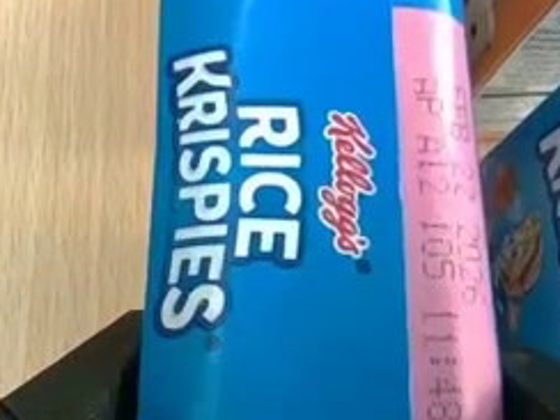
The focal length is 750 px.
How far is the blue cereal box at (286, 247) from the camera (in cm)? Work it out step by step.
True size ≈ 3.9 cm
Endpoints: (151, 245), (488, 250)
Size in the image = √((488 − 151)² + (250 − 245)²) = 337 px
Distance from the camera = focal length × true size / size in the image = 750 × 3.9 / 337 = 8.7 cm
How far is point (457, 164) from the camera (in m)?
0.09
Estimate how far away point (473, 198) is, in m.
0.09
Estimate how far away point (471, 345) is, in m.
0.08
